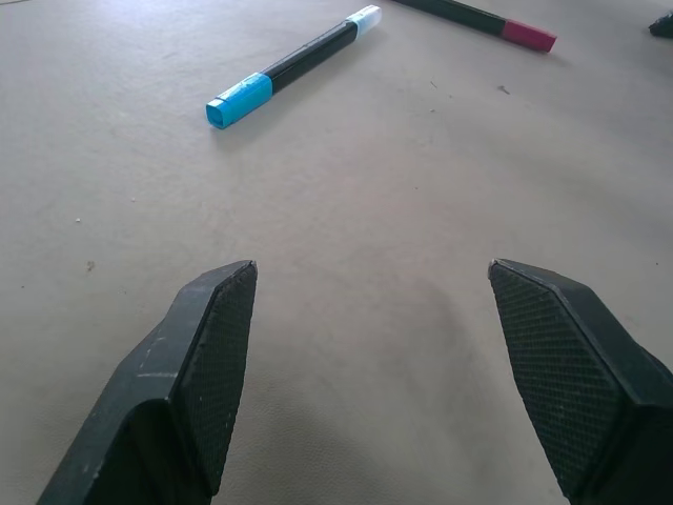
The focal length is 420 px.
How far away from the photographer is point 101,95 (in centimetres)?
16.2

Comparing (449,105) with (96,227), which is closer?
(96,227)

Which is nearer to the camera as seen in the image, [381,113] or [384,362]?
[384,362]

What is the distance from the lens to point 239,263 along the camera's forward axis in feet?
0.361

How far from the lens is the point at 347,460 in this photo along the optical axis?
92mm

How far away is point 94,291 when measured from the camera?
4.22 inches

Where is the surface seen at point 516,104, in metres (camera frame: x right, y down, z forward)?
(0.089, -0.075, 0.204)

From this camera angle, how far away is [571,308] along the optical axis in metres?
0.071

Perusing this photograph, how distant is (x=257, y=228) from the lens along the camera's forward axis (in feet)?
0.425

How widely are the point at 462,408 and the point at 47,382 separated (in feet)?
0.314

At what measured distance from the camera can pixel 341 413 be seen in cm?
9.7

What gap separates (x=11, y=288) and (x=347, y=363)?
0.089m

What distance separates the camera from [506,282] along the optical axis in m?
0.101

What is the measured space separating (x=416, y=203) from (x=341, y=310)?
54 mm

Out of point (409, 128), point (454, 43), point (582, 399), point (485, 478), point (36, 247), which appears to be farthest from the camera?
point (454, 43)

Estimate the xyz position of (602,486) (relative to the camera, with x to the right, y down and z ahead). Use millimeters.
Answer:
(40, 35, 62)

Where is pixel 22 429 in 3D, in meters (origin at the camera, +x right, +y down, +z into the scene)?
(-0.065, 0.036, 0.084)

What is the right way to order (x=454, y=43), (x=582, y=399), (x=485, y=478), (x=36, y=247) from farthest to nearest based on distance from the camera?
(x=454, y=43)
(x=36, y=247)
(x=485, y=478)
(x=582, y=399)

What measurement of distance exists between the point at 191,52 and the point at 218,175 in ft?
0.289

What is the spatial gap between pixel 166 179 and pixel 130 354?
0.284 ft

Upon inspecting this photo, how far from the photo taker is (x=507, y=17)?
280mm

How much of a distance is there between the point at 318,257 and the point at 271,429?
0.171 feet

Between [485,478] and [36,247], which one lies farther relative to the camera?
[36,247]
